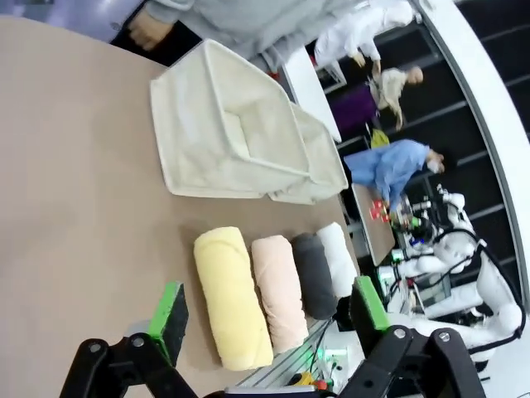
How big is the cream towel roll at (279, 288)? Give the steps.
Real size ≈ 21.2 cm
Opposite edges: (267, 237), (293, 348)
Size in pixels = √((293 - 267)² + (348 - 237)²) = 114 px
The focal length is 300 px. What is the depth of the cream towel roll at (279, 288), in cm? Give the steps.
Distance from the camera = focal length × real size / size in pixels = 300 × 21.2 / 114 = 55.8 cm
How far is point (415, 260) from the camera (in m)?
1.939
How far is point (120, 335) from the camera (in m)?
0.301
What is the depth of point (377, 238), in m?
2.209
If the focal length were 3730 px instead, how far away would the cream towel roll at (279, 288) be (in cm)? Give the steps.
Distance from the camera = focal length × real size / size in pixels = 3730 × 21.2 / 114 = 693.6 cm
